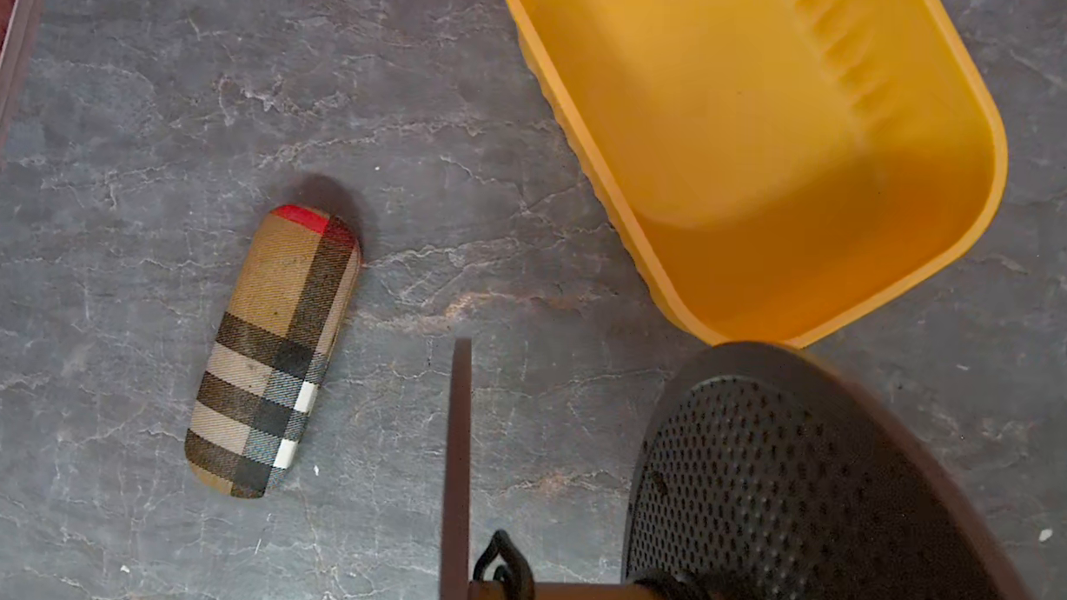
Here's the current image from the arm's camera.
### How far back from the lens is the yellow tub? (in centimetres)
32.9 cm

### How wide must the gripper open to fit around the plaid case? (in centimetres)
6.0 cm

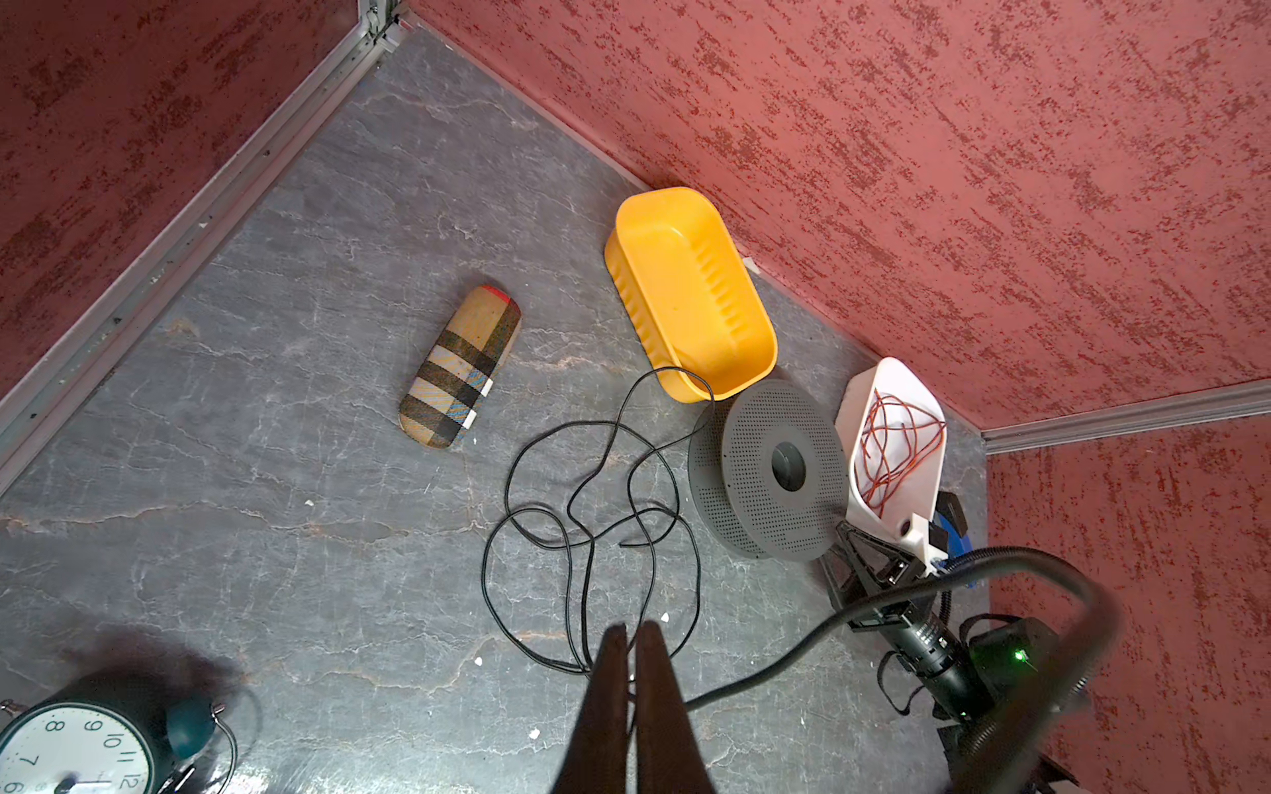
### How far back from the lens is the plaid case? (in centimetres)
40.3 cm

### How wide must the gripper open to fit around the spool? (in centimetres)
20.2 cm

